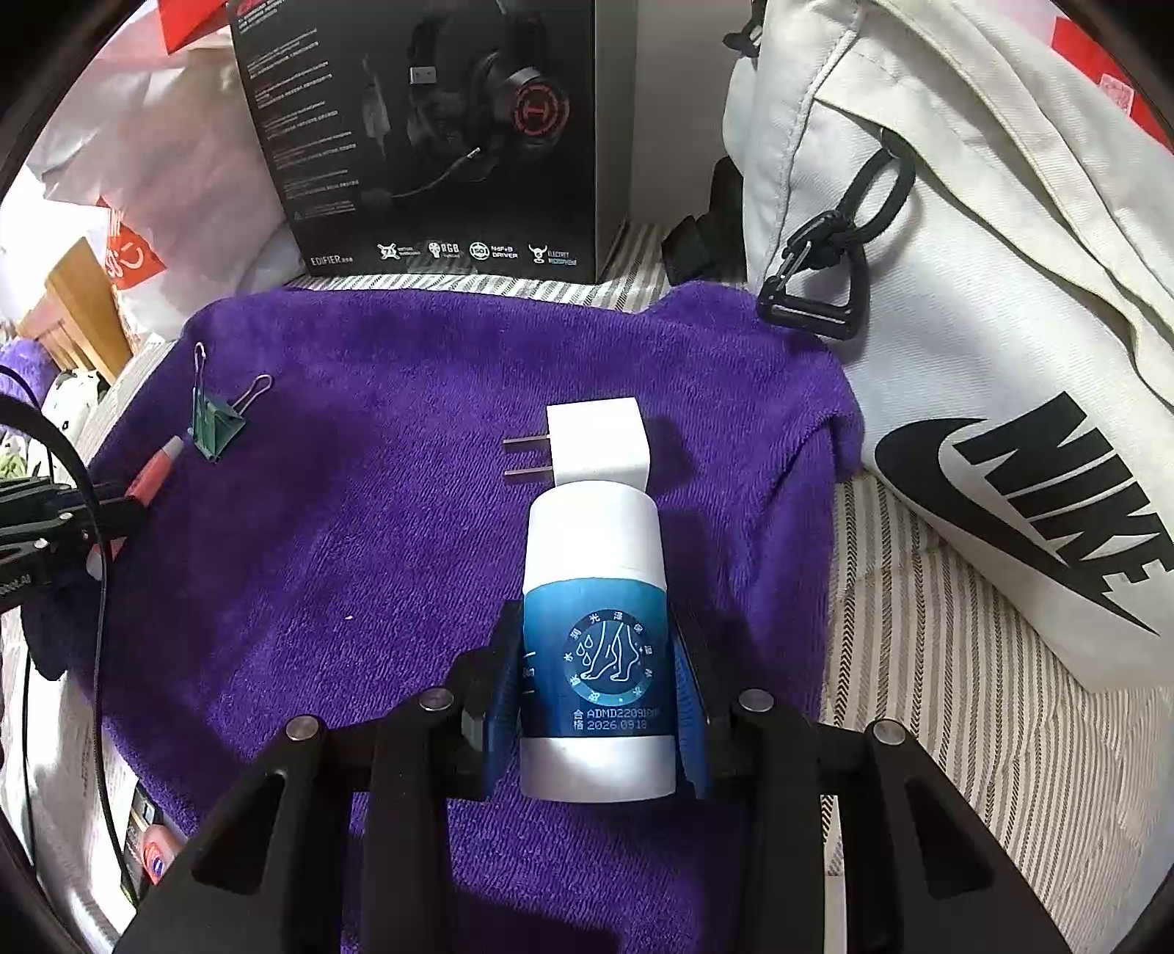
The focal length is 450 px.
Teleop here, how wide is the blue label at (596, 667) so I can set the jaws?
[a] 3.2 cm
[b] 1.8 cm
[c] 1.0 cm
[a] 3.2 cm
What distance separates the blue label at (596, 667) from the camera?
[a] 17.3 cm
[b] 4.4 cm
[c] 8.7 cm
[c] 8.7 cm
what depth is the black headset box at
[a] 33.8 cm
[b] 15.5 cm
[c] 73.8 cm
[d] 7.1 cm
[b] 15.5 cm
